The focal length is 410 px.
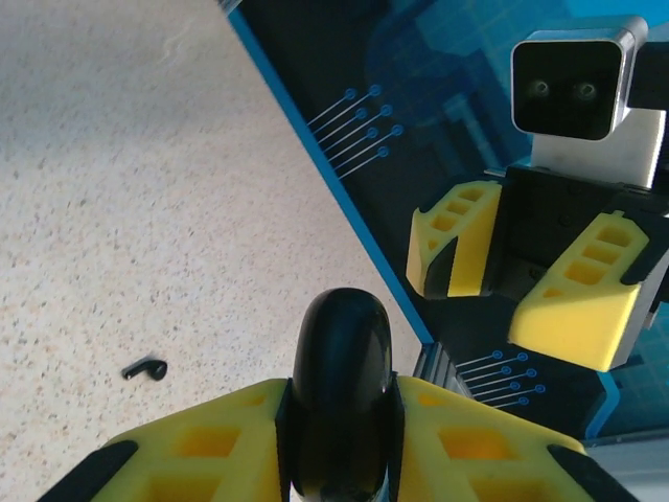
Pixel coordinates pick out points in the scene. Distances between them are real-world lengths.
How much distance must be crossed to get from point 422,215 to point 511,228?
0.055 metres

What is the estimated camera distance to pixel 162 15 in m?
0.514

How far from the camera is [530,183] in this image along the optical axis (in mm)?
193

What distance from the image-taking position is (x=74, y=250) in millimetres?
310

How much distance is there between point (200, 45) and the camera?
552 mm

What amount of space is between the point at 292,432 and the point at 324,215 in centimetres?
56.0

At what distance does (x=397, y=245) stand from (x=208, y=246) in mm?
410

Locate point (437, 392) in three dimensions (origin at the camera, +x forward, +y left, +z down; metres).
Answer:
(0.079, -0.020, 0.028)

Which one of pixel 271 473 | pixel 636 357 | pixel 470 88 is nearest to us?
pixel 271 473

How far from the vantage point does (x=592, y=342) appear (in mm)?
132

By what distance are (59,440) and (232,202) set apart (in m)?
0.289

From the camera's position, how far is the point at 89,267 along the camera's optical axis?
314 mm

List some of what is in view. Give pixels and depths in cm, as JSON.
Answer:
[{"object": "case", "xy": [344, 388], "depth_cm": 7.5}]

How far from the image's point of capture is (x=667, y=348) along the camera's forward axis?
2.106 ft

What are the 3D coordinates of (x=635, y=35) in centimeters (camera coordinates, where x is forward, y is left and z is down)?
(14.4, -10.7, -7.7)

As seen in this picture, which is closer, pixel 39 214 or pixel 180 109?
pixel 39 214

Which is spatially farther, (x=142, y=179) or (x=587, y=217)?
(x=142, y=179)

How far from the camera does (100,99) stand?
0.386 meters
